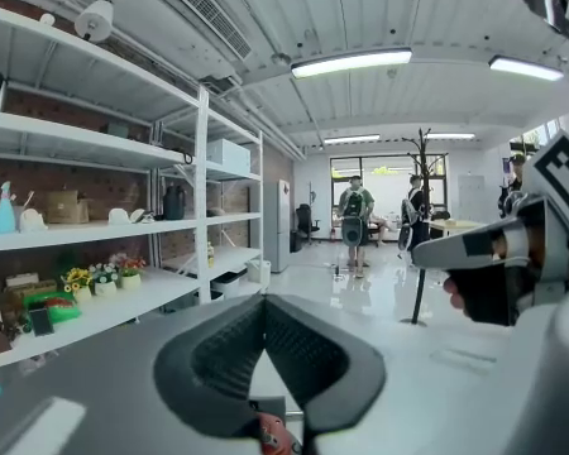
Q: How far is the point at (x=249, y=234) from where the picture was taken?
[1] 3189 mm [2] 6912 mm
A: 1
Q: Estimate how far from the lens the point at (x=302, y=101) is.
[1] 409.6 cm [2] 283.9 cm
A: 2
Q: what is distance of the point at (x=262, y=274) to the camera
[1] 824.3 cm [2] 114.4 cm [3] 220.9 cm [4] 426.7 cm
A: 3
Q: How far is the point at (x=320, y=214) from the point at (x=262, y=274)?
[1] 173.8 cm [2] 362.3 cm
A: 2
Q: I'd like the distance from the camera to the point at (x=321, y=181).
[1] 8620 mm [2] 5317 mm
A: 2
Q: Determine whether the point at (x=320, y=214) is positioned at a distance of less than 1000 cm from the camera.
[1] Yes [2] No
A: 1
